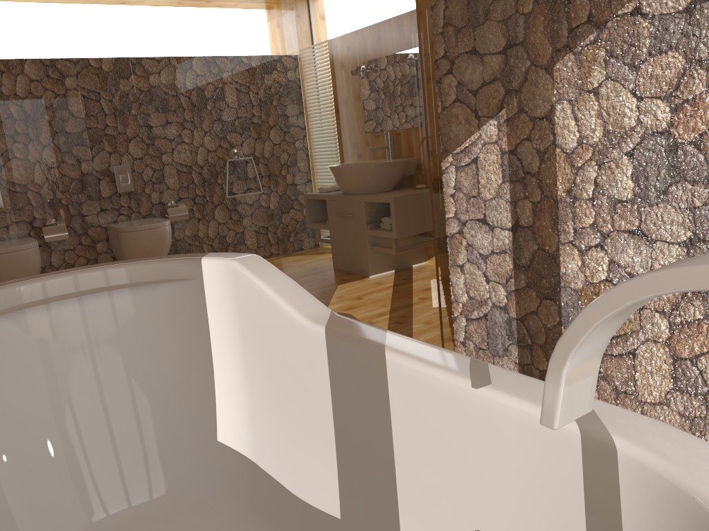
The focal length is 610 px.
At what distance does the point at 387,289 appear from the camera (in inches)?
153

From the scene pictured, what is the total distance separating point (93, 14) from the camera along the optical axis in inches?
173

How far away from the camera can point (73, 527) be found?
1.49 meters

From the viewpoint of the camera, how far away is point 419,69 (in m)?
3.05

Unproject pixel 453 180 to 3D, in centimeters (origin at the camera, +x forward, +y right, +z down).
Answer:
(231, 37, -32)

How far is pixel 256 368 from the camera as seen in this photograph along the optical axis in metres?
1.52

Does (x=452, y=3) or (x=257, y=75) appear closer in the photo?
(x=452, y=3)

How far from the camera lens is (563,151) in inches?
74.3

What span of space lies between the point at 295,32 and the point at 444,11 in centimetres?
342

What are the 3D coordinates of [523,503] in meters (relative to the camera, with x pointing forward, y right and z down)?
(0.83, 0.23, 0.32)

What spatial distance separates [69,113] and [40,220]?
79 centimetres

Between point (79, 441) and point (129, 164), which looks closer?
point (79, 441)

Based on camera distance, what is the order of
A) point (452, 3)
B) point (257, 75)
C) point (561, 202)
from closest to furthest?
point (561, 202) → point (452, 3) → point (257, 75)

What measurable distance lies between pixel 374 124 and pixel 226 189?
132cm

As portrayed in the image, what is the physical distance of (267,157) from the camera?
5.29 m

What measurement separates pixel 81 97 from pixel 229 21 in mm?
1344

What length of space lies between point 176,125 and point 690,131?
4024 mm

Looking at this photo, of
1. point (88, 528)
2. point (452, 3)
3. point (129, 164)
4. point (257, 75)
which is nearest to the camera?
point (88, 528)

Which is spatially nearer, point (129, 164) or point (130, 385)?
point (130, 385)

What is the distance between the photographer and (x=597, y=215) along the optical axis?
183 cm

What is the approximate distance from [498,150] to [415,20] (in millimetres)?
1232

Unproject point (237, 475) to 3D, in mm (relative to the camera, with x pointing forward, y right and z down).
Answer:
(1581, -300, 541)

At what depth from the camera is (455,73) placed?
2195 millimetres
